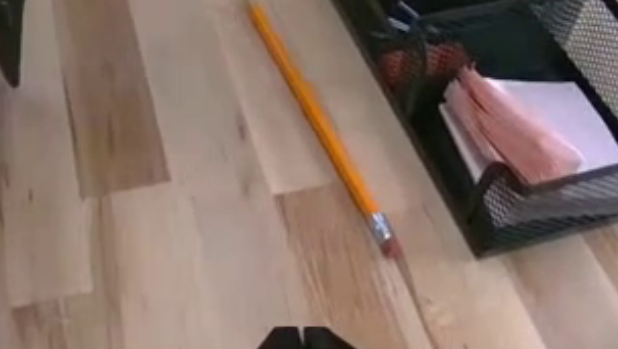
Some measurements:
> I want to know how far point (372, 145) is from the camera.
33.5 centimeters
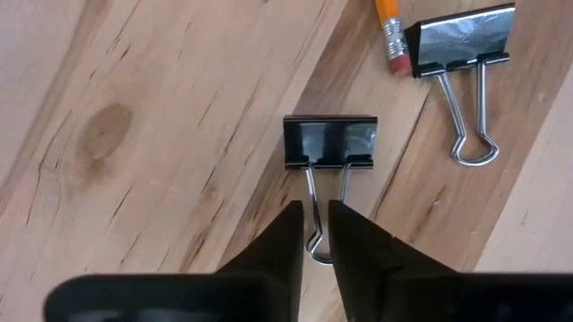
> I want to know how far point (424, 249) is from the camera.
10.6 centimeters
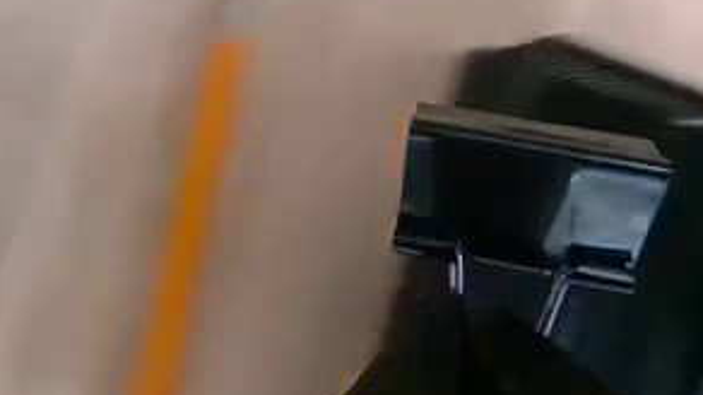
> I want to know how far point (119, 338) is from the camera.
15.0 centimeters
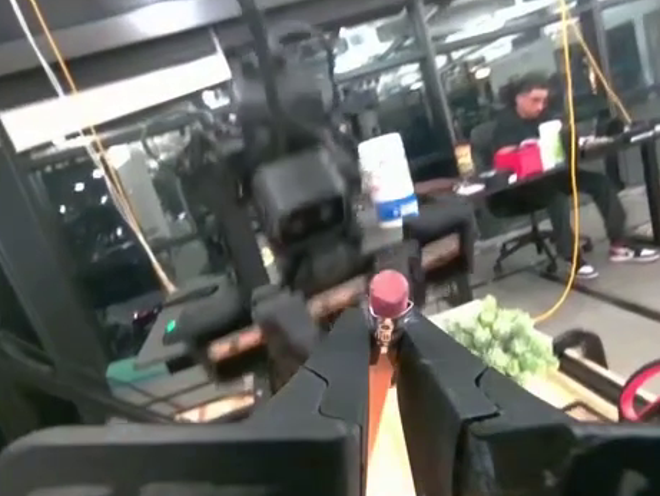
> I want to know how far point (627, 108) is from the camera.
388.9 centimeters
